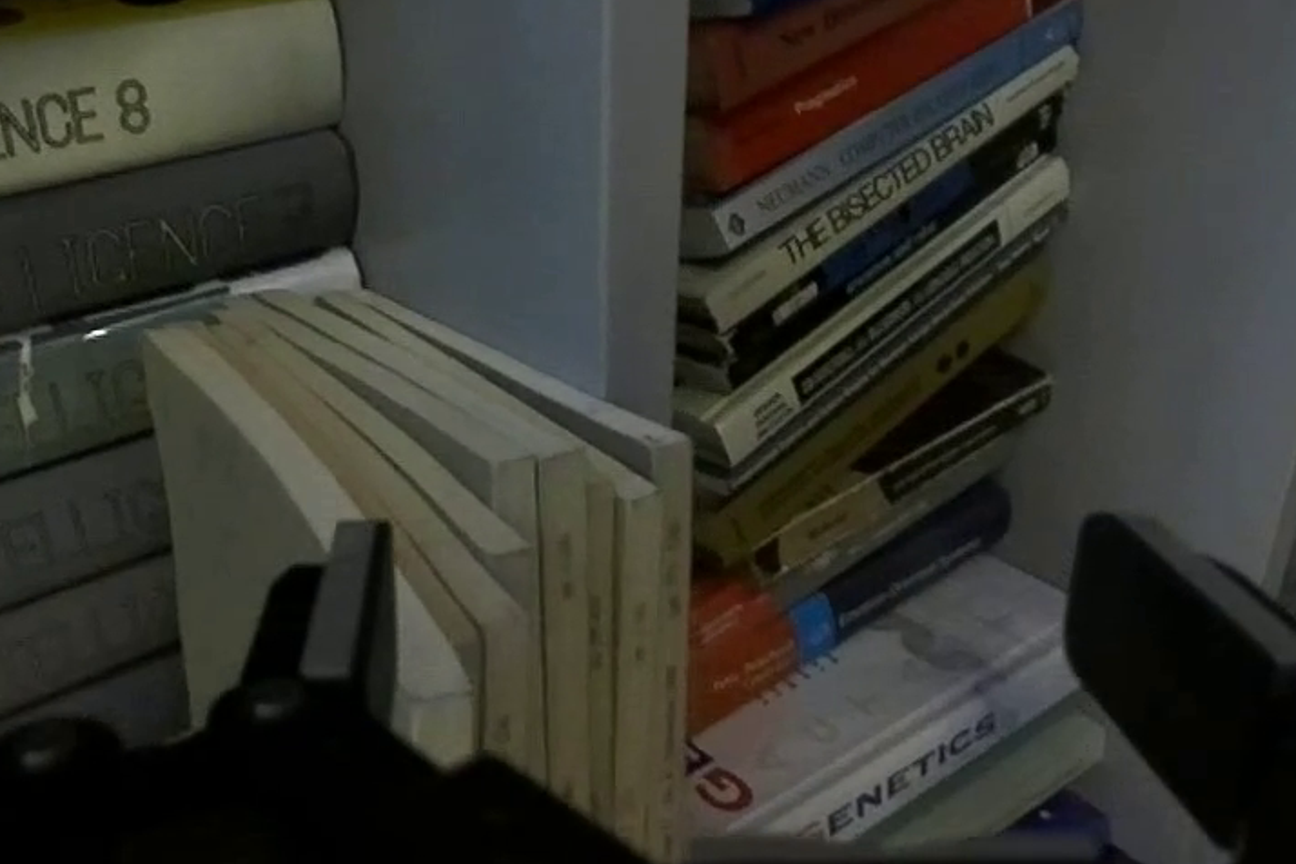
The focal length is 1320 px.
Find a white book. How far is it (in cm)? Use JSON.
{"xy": [950, 672], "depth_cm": 65.8}
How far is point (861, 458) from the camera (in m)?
0.627
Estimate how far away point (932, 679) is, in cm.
65.4
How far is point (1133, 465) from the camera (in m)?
0.655
